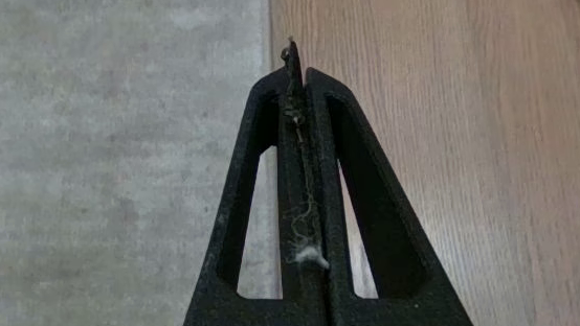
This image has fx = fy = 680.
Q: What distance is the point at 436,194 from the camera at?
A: 804 mm
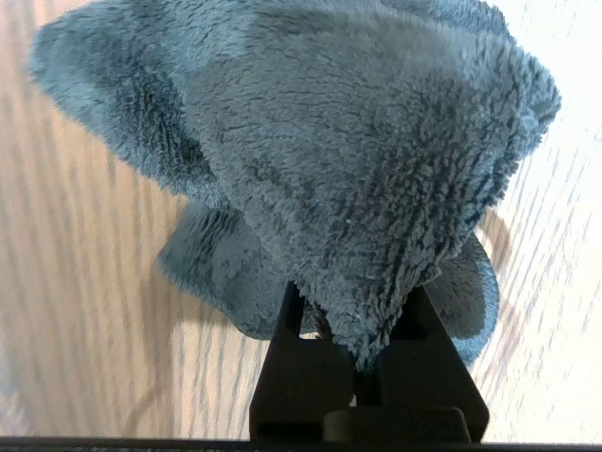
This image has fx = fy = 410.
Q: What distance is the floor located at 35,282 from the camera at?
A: 190 mm
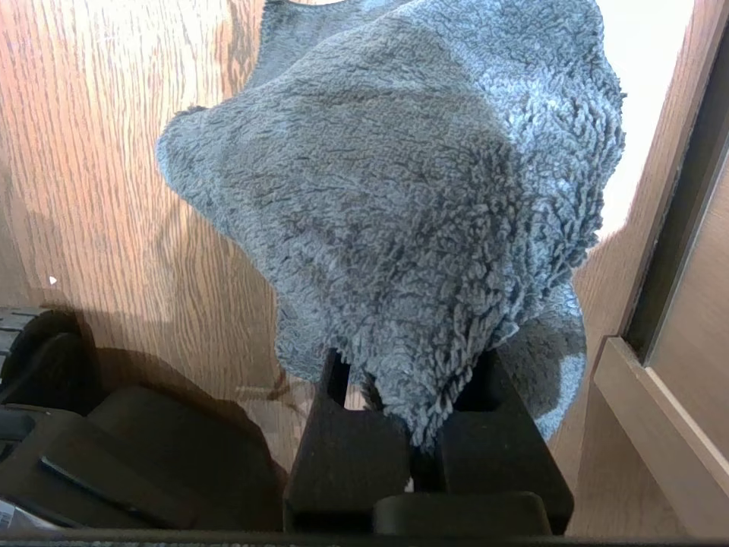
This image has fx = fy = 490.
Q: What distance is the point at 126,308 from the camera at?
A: 511 mm
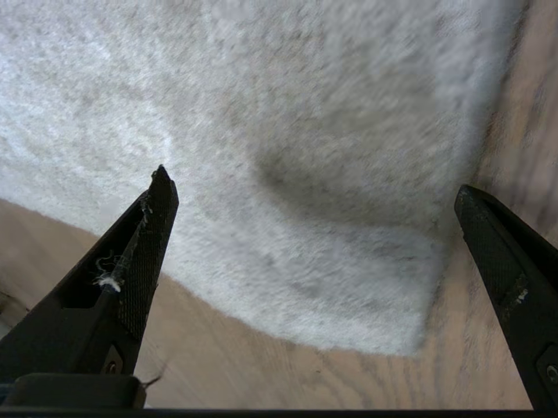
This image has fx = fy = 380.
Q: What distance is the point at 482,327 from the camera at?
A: 191 mm
